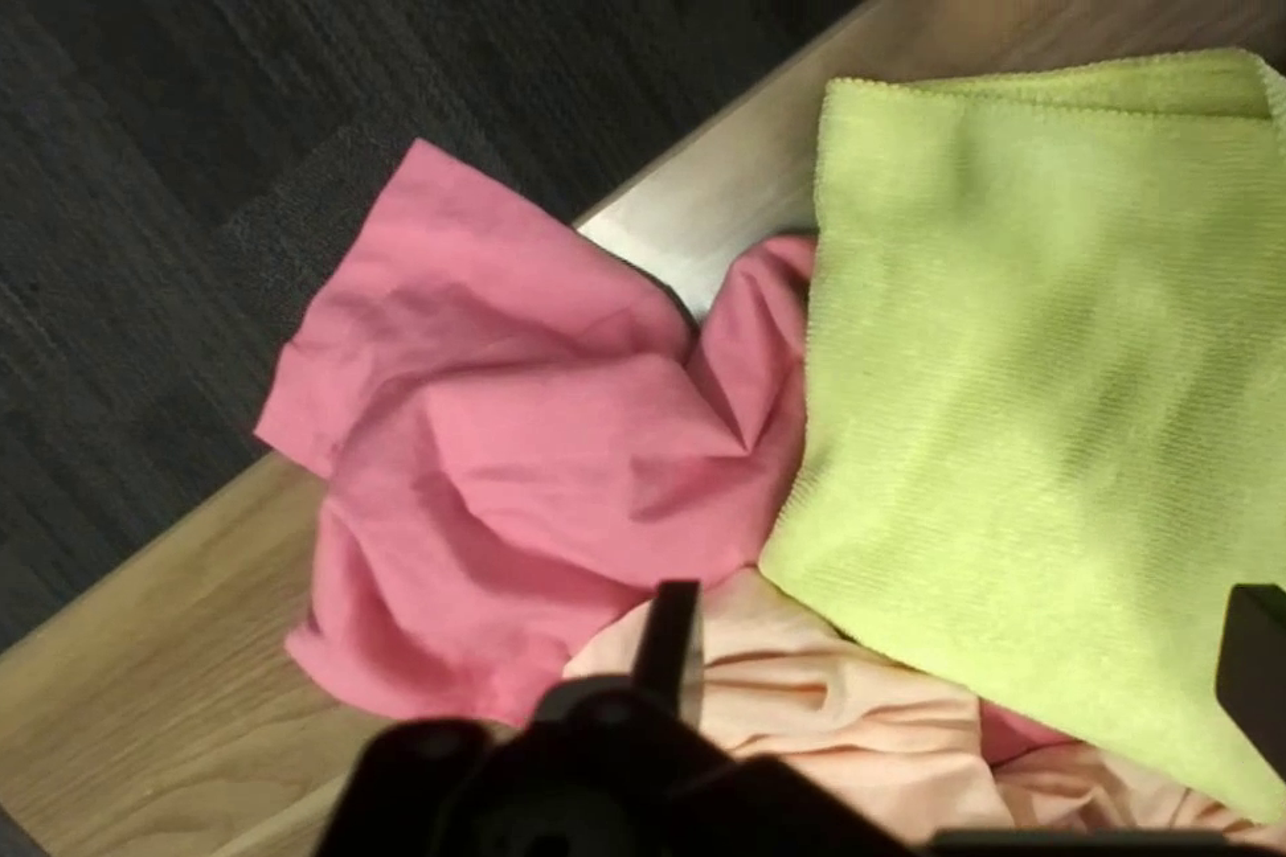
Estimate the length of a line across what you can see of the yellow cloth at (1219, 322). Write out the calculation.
Physical size ≈ 18.6 cm
Edges: (1174, 777), (1247, 54)
Size in pixels = √((1247 − 1174)² + (777 − 54)²) = 727 px
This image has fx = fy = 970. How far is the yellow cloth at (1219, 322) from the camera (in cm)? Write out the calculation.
Depth = focal length × physical size ÷ size in pixels = 970 × 18.6 ÷ 727 = 24.8 cm
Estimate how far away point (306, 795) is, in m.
0.368
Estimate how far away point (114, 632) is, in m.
0.357
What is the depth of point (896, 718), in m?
0.285
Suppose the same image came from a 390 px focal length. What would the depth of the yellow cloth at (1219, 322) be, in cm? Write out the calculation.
Depth = focal length × physical size ÷ size in pixels = 390 × 18.6 ÷ 727 = 10.0 cm
